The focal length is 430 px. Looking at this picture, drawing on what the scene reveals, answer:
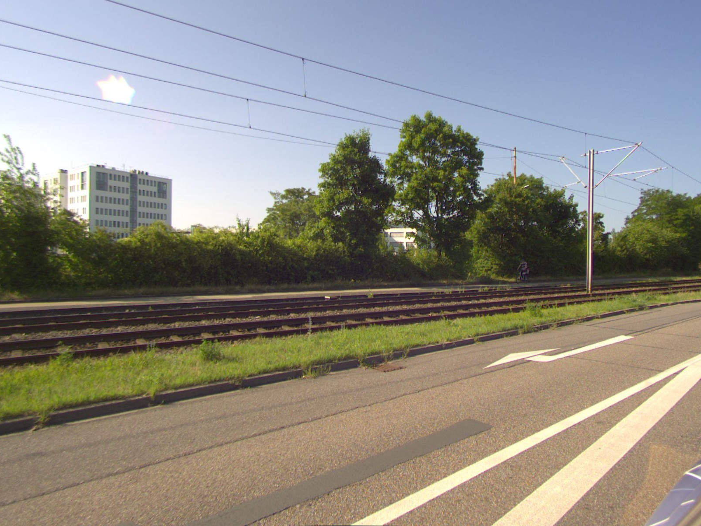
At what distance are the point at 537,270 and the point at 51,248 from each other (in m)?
35.6

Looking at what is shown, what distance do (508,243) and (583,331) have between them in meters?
28.7

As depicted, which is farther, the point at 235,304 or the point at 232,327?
the point at 235,304

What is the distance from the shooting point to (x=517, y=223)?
36.1m

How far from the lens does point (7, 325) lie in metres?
10.6

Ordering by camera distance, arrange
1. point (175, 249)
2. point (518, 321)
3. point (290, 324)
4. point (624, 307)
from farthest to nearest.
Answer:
1. point (175, 249)
2. point (624, 307)
3. point (290, 324)
4. point (518, 321)

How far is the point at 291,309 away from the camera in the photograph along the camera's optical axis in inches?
530

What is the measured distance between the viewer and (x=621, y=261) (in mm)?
49471

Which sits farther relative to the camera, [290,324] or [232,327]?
[290,324]

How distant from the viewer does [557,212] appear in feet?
132

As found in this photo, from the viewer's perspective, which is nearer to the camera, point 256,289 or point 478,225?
point 256,289

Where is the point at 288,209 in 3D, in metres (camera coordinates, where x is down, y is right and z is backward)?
(-9.15, -10.96, -77.15)

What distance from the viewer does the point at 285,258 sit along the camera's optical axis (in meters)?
23.8

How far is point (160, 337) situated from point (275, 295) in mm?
9544

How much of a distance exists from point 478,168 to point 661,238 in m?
37.4

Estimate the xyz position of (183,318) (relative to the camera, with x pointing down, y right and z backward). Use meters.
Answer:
(1.41, -4.44, -11.56)

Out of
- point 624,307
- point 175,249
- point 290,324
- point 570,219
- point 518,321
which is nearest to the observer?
point 518,321

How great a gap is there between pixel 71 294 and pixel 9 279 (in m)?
2.24

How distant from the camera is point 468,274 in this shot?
33103 mm

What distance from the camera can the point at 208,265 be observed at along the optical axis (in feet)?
68.7

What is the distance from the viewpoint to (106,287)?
18650 millimetres

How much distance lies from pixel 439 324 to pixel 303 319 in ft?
11.7

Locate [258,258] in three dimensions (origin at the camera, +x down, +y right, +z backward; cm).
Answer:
(-24, -481, -2273)
